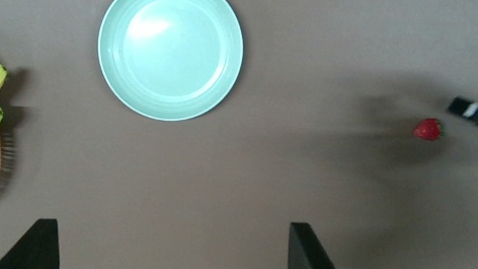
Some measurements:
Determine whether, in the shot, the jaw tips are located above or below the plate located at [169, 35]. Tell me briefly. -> The jaw tips appear below the plate located at [169, 35] in the shot.
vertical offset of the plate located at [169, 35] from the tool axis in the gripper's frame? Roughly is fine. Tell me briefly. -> The gripper should go 11 cm up.
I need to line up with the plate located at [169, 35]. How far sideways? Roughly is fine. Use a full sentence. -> The left/right displacement of the plate located at [169, 35] relative to the tool tip is 3 cm left.
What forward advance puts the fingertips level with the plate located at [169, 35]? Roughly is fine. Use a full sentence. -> The plate located at [169, 35] lies ahead of the gripper tips, along the gripper axis, by 40 cm.
